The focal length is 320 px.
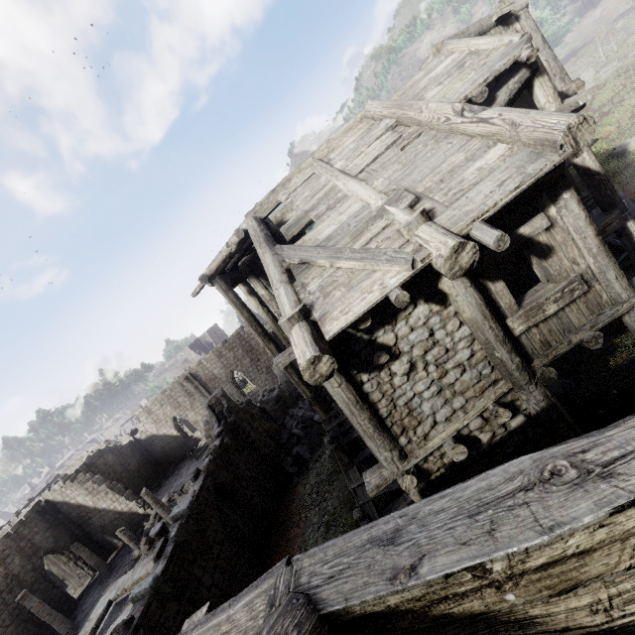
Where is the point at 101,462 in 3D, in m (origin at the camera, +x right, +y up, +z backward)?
(-20.32, -13.68, -29.89)

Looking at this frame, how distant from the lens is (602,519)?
1.27m

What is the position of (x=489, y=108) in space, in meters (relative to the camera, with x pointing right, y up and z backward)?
(3.00, 3.64, -5.54)

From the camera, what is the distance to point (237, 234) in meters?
9.62

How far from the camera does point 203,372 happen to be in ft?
105

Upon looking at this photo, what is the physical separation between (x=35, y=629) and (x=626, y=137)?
46226mm

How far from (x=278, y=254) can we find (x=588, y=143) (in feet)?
17.8

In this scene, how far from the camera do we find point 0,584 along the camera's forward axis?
20.0 m

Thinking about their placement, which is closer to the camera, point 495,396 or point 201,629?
point 201,629

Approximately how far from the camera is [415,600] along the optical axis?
1591 millimetres

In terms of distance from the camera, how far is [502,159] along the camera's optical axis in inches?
195

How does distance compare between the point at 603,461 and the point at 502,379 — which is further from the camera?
the point at 502,379

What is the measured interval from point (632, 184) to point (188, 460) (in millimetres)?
38253

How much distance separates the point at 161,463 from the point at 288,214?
33.1 metres

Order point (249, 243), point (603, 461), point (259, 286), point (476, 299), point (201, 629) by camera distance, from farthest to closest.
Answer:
1. point (259, 286)
2. point (249, 243)
3. point (476, 299)
4. point (201, 629)
5. point (603, 461)

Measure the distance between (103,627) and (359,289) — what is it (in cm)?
2541

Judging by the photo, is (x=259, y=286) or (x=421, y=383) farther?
(x=259, y=286)

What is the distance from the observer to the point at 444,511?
1.70 m

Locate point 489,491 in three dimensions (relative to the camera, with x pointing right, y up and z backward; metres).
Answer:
(0.88, -0.89, -1.62)

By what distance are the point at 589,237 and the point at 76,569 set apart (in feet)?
116

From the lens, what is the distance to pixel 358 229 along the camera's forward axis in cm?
595

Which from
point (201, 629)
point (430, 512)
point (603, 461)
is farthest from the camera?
point (201, 629)

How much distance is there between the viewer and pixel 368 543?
1.87m
